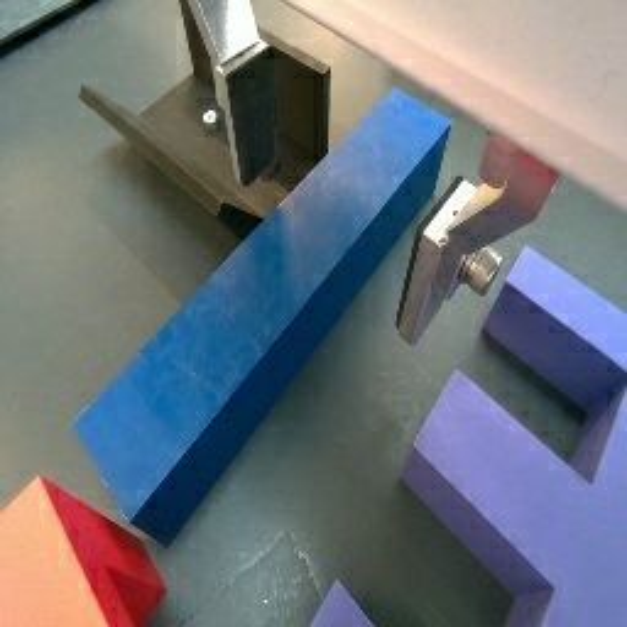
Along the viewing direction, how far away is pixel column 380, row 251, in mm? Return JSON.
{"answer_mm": 199}
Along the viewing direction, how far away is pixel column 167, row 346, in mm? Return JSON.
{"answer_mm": 147}
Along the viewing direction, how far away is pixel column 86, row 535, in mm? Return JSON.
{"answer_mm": 104}
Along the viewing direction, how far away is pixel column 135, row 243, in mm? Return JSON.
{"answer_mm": 219}
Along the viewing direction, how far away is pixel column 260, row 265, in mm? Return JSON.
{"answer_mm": 162}
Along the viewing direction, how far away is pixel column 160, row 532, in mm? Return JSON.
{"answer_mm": 141}
